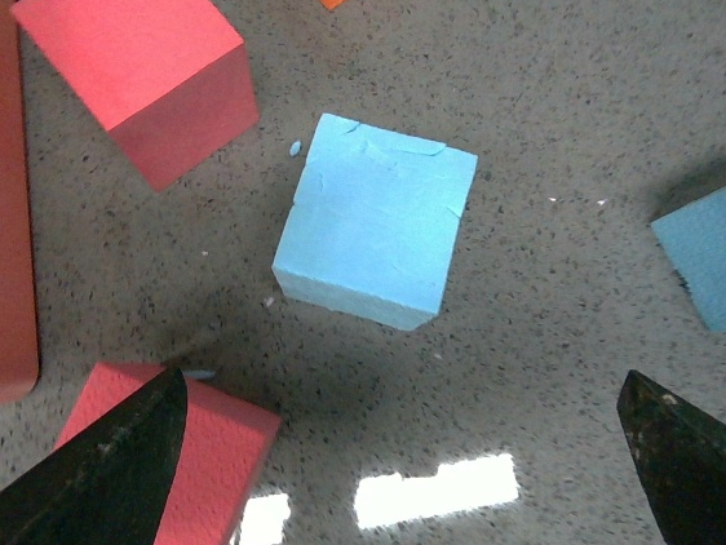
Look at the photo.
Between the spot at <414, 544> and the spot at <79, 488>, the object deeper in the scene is the spot at <414, 544>.
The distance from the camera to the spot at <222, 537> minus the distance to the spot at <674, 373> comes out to -9 cm.
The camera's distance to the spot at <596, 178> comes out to 26 cm.
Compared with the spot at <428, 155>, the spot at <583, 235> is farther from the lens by 6 cm.
